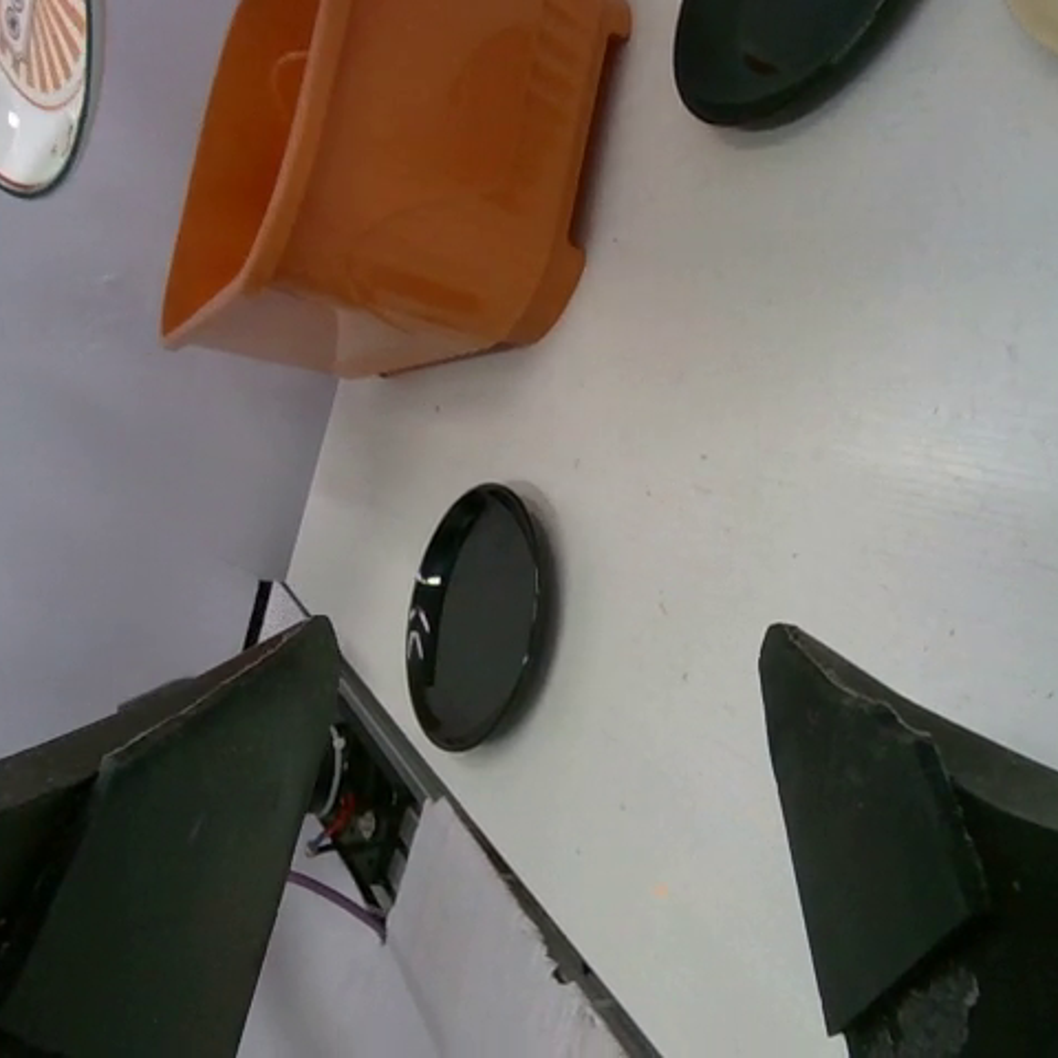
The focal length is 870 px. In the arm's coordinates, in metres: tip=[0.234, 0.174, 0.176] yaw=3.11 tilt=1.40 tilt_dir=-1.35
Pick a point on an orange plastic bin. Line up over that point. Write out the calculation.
Orange plastic bin: at (386, 181)
Going straight down, the gripper lands at: (1031, 731)
Error right in the image ≈ -0.187 m
Error up in the image ≈ 0.264 m
Image right, in the arm's axes = (cos(yaw), sin(yaw)) = (cos(3.11), sin(3.11)) = (-1.000, 0.032)
Image up, in the arm's axes = (-sin(yaw), cos(yaw)) = (-0.032, -1.000)
Move = error right × image right + error up × image up = -0.187 × (-1.000, 0.032) + 0.264 × (-0.032, -1.000) = (0.179, -0.270) m
Target = tip + move = (0.234, 0.174) + (0.179, -0.270) = (0.413, -0.096) m
Distance to move = √(0.179² + (-0.270)²) = 0.324 m
Lined up before moving (within 0.02 m)? 0.324 ≥ 0.02, so no
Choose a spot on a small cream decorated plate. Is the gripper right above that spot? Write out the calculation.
Small cream decorated plate: at (34, 49)
Going straight down, the gripper lands at: (1031, 731)
Error right in the image ≈ -0.247 m
Error up in the image ≈ 0.303 m
Image right, in the arm's axes = (cos(yaw), sin(yaw)) = (cos(3.11), sin(3.11)) = (-1.000, 0.032)
Image up, in the arm's axes = (-sin(yaw), cos(yaw)) = (-0.032, -1.000)
Move = error right × image right + error up × image up = -0.247 × (-1.000, 0.032) + 0.303 × (-0.032, -1.000) = (0.237, -0.311) m
Target = tip + move = (0.234, 0.174) + (0.237, -0.311) = (0.471, -0.137) m
Distance to move = √(0.237² + (-0.311)²) = 0.391 m
Lined up (within 0.02 m)? 0.391 ≥ 0.02, so no
